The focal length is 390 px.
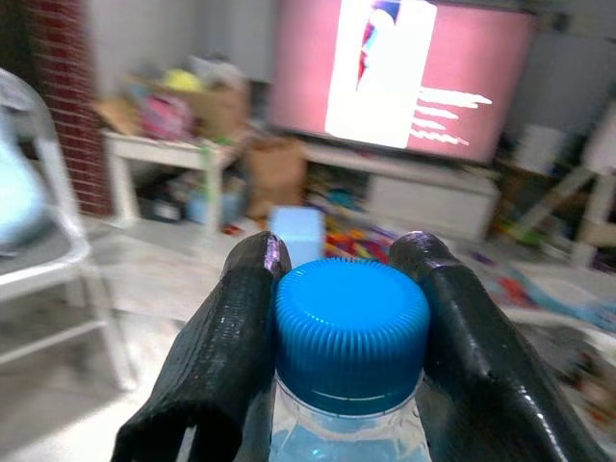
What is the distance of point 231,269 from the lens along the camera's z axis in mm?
75

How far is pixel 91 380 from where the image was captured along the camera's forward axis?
0.987 meters

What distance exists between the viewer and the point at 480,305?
0.065 m

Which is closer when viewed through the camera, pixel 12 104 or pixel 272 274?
pixel 272 274

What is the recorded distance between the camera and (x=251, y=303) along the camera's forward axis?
65 millimetres

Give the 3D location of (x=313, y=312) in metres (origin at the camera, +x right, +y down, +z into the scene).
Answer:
(0.001, 0.014, 0.067)

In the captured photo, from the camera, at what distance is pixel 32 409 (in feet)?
2.993

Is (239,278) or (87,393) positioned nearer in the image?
(239,278)

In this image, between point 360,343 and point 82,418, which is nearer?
point 360,343

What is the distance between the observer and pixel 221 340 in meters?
0.057

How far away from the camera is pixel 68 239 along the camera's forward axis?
856 millimetres

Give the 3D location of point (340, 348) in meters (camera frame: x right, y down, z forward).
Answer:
(0.005, 0.019, 0.062)

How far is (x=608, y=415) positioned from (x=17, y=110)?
1.649 meters

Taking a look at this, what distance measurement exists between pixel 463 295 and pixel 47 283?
0.931 metres

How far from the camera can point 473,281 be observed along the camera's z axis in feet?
0.236

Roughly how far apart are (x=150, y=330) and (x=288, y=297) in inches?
48.01

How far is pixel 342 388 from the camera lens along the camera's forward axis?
6.4 cm

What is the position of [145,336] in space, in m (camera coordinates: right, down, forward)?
(-0.473, 0.314, 1.138)

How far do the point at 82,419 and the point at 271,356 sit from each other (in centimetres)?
106.9

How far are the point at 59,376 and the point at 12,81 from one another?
728 millimetres
